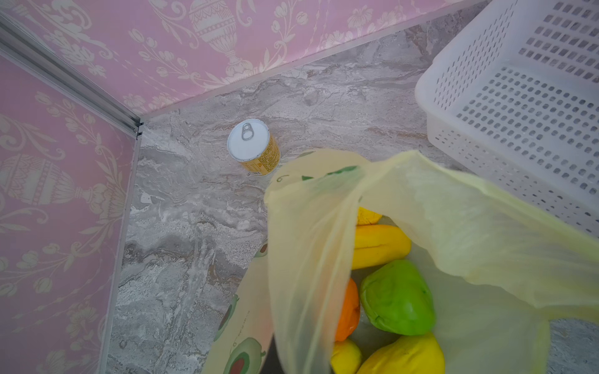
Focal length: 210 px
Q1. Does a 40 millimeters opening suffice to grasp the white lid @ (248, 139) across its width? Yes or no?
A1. No

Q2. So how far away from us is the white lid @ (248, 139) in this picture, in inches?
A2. Approximately 13.7 inches

